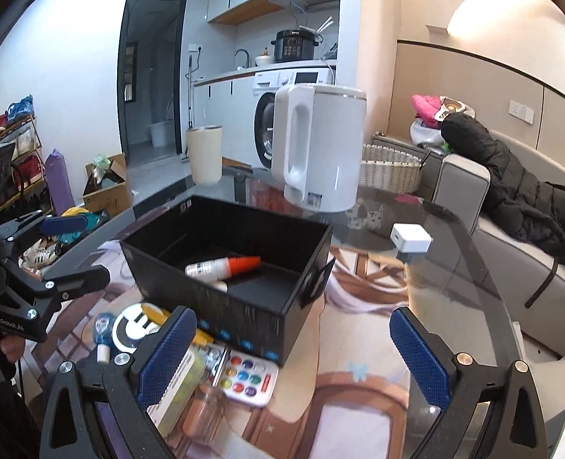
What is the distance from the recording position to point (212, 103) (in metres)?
1.968

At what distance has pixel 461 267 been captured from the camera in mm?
287

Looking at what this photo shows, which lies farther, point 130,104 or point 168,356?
point 130,104

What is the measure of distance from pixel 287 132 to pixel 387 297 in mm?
257

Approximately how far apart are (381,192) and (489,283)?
0.328 meters

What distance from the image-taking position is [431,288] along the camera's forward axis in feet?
0.819

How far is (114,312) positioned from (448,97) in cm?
169.9

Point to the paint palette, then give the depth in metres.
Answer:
(246,377), 0.153 metres

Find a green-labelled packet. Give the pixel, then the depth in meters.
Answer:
[179, 385], 0.119 meters

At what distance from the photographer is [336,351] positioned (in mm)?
181

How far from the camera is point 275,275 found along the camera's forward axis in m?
0.261

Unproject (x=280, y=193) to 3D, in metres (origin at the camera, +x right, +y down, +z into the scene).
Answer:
(-0.004, -0.073, 0.481)

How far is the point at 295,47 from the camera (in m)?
1.176

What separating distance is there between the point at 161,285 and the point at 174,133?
358.0 cm

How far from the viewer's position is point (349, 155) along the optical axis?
375mm

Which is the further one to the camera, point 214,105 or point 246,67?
point 246,67

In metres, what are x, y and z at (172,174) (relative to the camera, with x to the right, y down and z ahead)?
(-1.011, -0.509, 1.959)

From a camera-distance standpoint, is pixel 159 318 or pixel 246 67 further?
pixel 246 67

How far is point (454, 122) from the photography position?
28.24 inches
